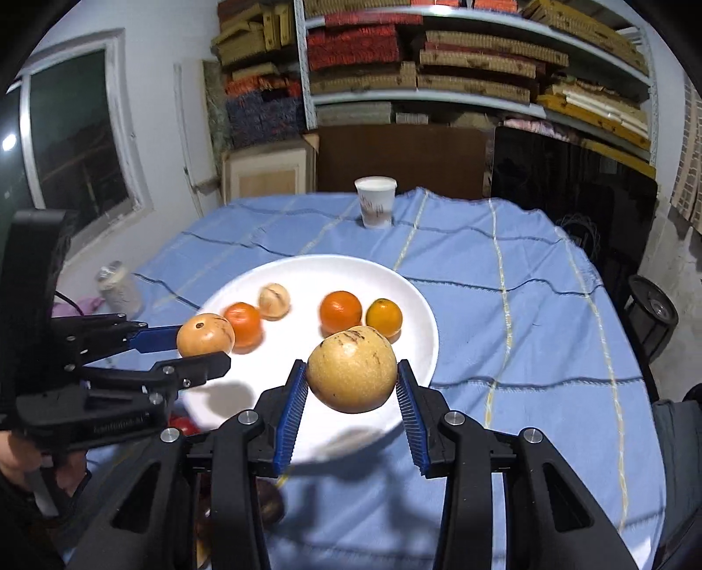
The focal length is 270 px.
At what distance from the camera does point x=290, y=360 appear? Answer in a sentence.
The depth is 26.1 cm.
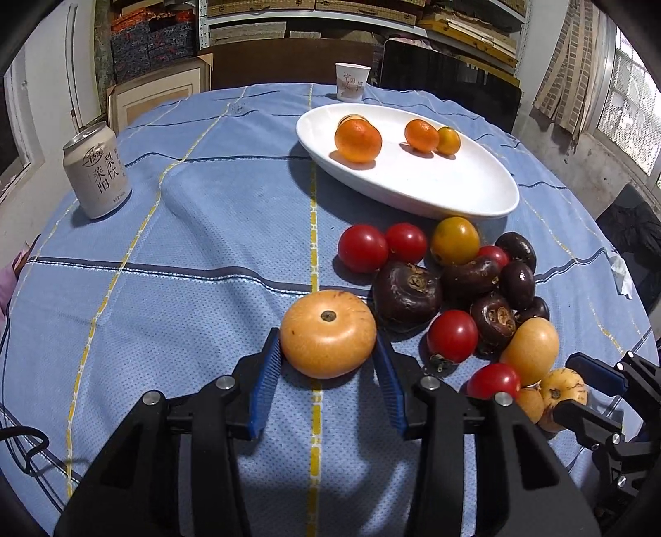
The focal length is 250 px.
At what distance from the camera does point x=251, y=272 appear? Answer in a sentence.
The depth is 15.3 cm.
